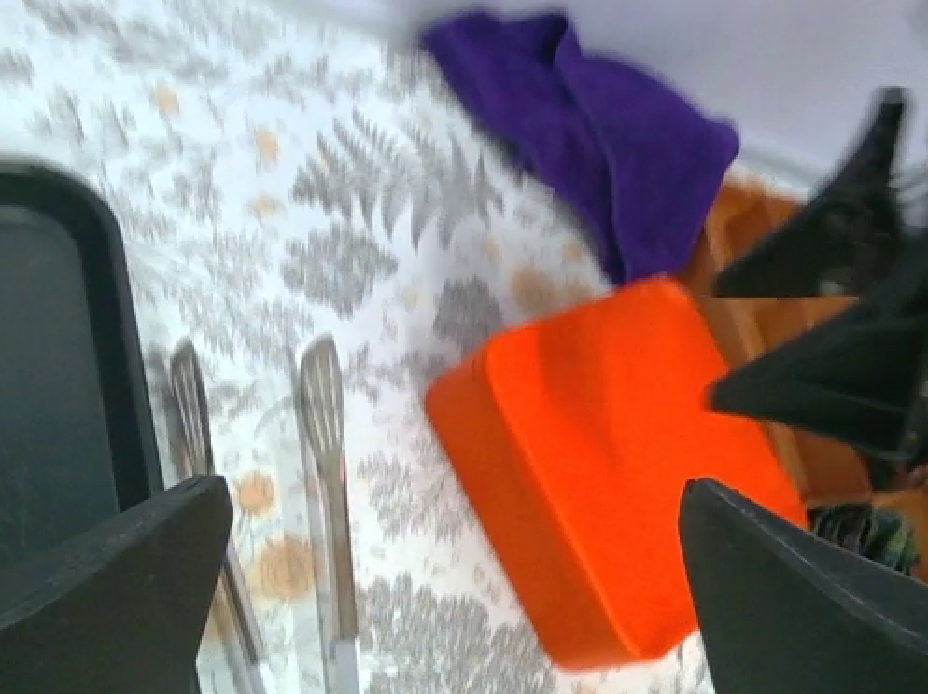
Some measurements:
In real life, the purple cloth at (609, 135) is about 20.7cm long.
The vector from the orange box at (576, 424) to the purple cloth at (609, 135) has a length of 25.1cm.
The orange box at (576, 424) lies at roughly 42.5cm from the camera.
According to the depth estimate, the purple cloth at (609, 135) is 57.0cm from the camera.
